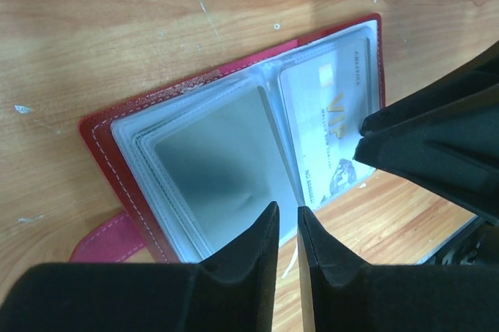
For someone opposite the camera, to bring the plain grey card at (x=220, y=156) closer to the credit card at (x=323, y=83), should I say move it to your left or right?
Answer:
left
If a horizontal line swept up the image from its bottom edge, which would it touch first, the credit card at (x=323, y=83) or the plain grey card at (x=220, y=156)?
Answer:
the plain grey card
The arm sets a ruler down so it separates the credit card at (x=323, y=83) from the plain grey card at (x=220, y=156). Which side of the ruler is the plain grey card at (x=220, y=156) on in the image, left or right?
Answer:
left
